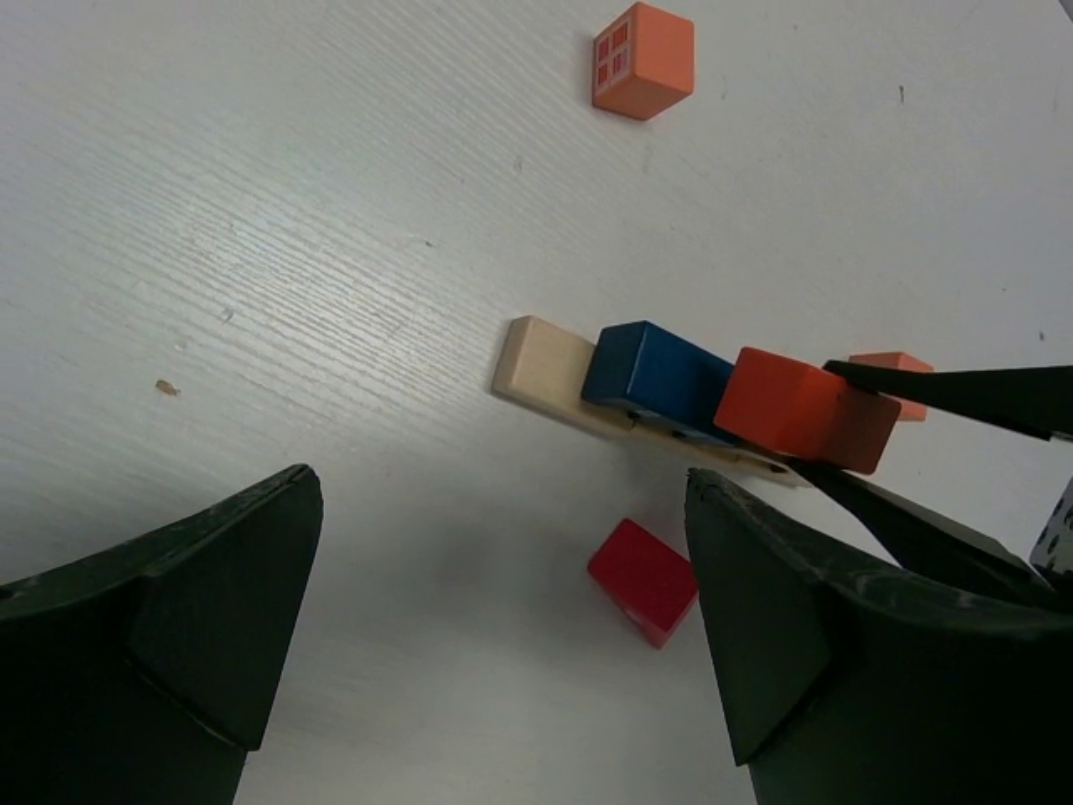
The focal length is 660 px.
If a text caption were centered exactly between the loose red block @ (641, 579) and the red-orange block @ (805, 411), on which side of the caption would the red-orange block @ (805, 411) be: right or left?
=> right
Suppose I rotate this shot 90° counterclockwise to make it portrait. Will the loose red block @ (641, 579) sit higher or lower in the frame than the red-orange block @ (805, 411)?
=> lower
